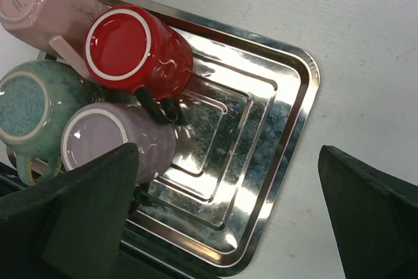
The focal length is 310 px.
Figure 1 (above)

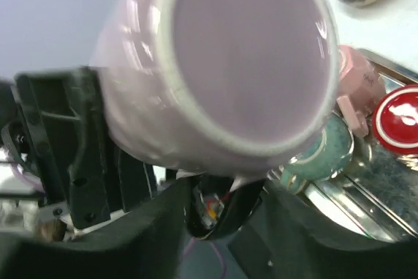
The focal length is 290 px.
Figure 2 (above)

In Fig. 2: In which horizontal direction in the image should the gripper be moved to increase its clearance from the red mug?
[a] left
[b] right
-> a
